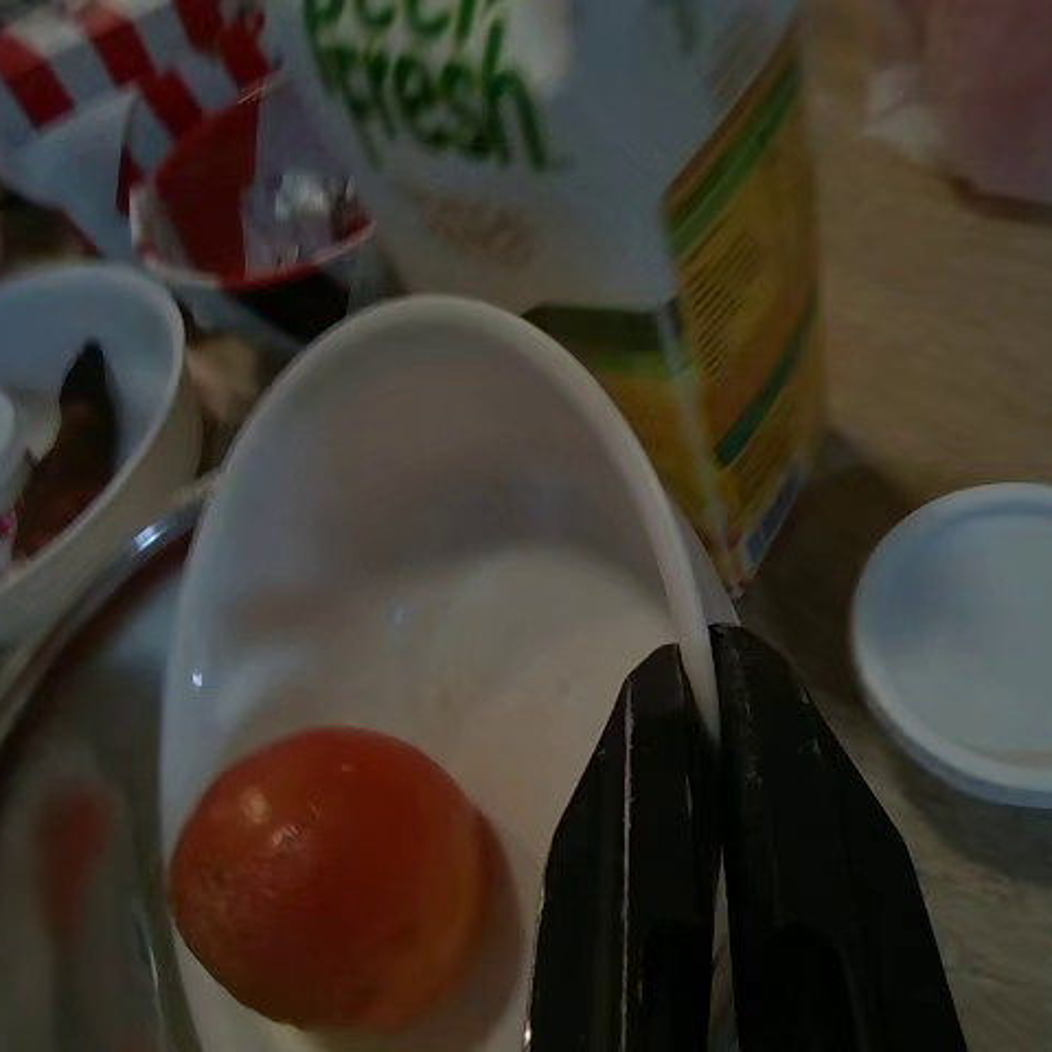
**Can you tell me whether the tomato @ [329, 877] or the white bowl @ [406, 502] is closer to the camera?**
The tomato.

**Would a 10 cm slot accommodate the tomato @ [329, 877] widthwise? Return a boolean.**
True

**Give me the range from the camera to the loose white lid @ [1037, 643]. (in centimeters)**
18.5 cm.

